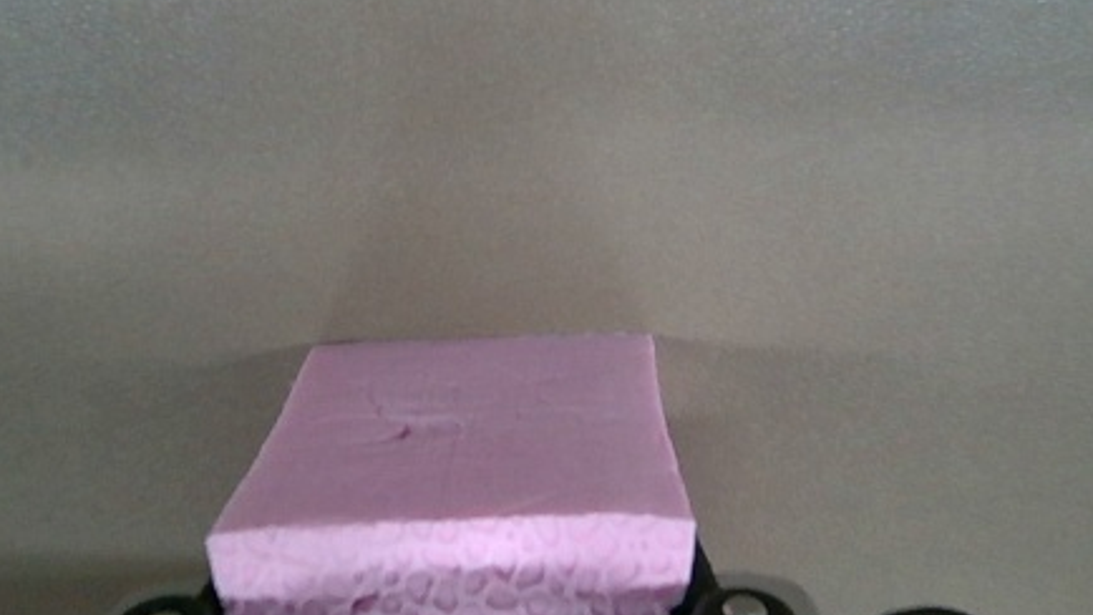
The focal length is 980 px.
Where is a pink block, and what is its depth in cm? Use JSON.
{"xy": [452, 545], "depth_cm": 11.5}
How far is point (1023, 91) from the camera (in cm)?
16.5
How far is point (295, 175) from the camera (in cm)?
16.8
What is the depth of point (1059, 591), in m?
0.18
